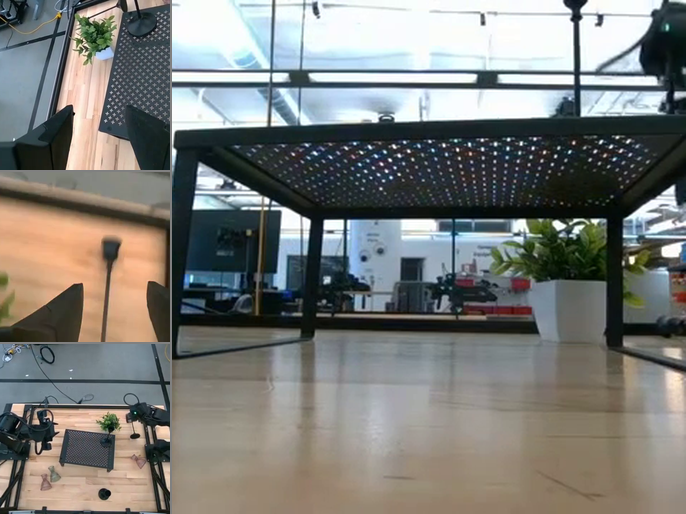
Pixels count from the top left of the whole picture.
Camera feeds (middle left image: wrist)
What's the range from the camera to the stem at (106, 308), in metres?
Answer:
About 0.264m from the camera.
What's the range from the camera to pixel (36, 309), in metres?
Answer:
About 0.265m from the camera.
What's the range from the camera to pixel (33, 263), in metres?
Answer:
About 0.288m from the camera.
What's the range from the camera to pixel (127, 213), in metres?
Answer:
About 0.308m from the camera.
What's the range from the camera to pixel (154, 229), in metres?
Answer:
About 0.307m from the camera.
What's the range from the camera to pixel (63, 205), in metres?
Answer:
About 0.315m from the camera.
